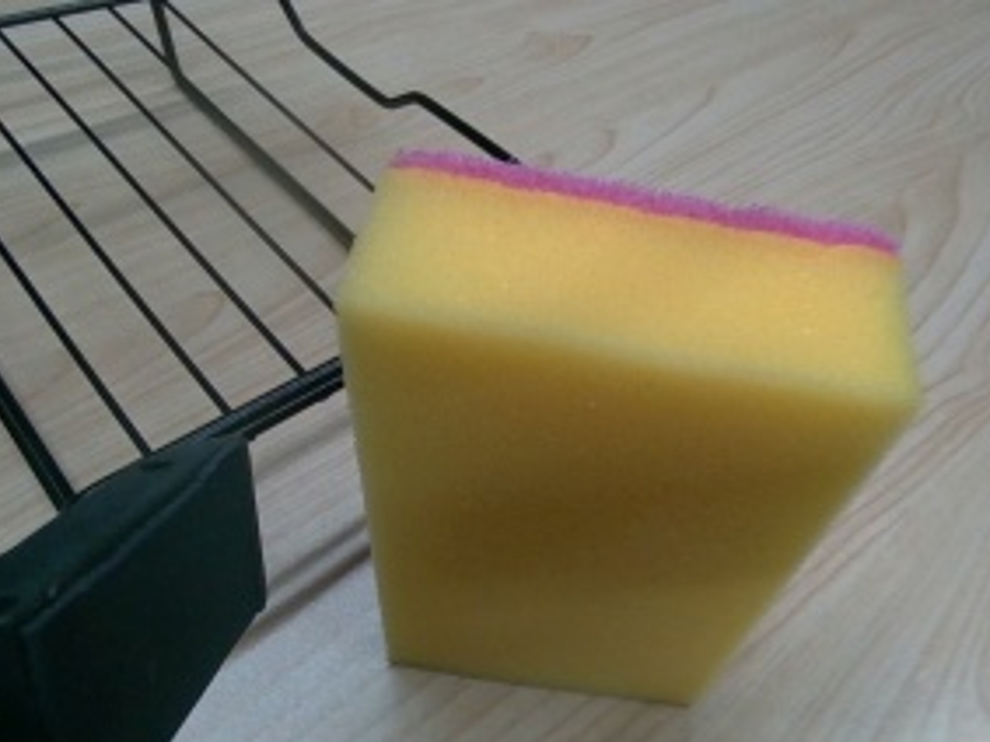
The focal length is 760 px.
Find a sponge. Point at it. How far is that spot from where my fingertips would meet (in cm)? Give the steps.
Where the fingertips would meet: pixel (617, 471), depth ≈ 11.4 cm
Sponge: pixel (617, 421), depth ≈ 9.4 cm
Ahead = object depth - fingertip depth = 9.4 - 11.4 = -2.0 cm
Right of the fingertips ≈ -0.2 cm
Down from the fingertips ≈ -0.7 cm
Straight-line distance = √(ahead² + right² + down²) = √((-2.0)² + (-0.2)² + (-0.7)²) = 2.1 cm
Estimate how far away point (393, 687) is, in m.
0.17
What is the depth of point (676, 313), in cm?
8.9
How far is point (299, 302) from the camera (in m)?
0.23
